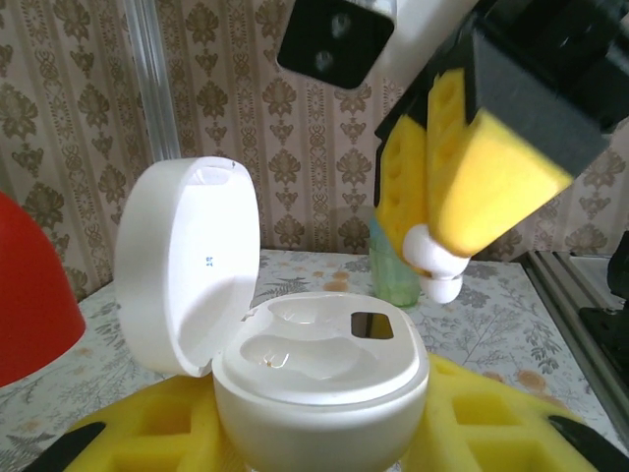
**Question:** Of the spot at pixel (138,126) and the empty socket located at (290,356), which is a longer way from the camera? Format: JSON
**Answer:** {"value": "spot at pixel (138,126)"}

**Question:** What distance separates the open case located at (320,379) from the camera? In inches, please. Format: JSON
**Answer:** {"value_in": 2.3}

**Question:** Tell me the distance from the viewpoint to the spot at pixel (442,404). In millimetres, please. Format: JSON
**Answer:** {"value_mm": 63}

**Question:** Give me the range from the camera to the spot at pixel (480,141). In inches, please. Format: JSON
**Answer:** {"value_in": 4.1}

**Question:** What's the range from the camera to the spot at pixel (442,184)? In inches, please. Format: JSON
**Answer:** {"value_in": 4.4}

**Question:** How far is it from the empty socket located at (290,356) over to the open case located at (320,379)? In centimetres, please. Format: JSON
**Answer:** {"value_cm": 1.0}

